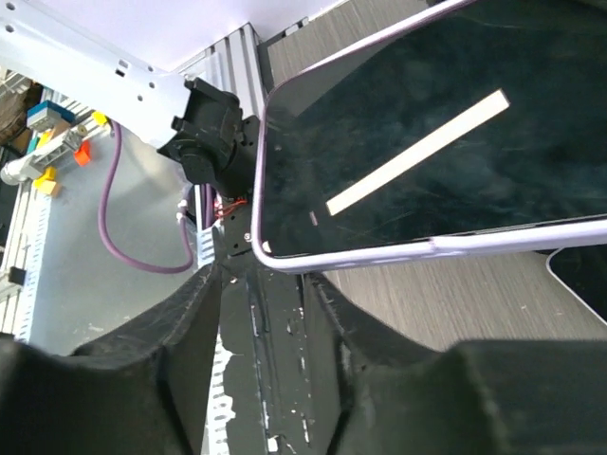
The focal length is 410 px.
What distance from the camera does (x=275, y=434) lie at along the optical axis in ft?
1.25

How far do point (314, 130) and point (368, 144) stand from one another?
2.2 centimetres

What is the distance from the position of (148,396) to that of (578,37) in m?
0.12

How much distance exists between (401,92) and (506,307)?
278 millimetres

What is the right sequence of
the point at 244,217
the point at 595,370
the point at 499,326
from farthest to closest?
1. the point at 244,217
2. the point at 499,326
3. the point at 595,370

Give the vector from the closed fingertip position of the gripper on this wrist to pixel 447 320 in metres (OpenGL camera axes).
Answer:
(0.138, -0.063, -0.212)

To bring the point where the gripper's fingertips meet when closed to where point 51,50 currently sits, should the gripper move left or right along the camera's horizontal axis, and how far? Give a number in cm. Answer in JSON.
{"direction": "left", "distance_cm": 19.2}

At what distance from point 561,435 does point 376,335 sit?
0.180 feet

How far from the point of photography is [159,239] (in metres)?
0.56

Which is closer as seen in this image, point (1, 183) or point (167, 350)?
point (167, 350)

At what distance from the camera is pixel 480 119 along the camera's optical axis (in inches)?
4.44

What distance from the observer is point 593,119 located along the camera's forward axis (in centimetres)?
9.9

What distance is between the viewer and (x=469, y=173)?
0.11m

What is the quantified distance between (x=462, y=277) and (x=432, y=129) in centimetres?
28.0

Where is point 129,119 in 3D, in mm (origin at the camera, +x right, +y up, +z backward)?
(-166, 103, -377)

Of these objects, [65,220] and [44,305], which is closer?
[44,305]

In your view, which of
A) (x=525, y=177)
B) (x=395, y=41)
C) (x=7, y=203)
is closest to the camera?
(x=525, y=177)

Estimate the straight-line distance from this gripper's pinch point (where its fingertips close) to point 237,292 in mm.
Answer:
327

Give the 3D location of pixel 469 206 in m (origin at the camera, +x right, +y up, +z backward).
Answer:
(0.042, 0.005, -0.108)

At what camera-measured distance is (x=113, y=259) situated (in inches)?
23.16

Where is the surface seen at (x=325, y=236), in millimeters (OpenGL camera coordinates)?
(7, -3, -128)

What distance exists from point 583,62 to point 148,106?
35.1cm

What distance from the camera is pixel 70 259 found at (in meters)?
0.64

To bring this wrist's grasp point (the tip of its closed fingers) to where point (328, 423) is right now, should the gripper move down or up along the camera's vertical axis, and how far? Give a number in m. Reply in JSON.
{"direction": "down", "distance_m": 0.024}

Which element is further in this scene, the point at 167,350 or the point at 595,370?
the point at 167,350

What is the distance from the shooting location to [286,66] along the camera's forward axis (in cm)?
58.9

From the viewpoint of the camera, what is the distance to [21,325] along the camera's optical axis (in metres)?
0.62
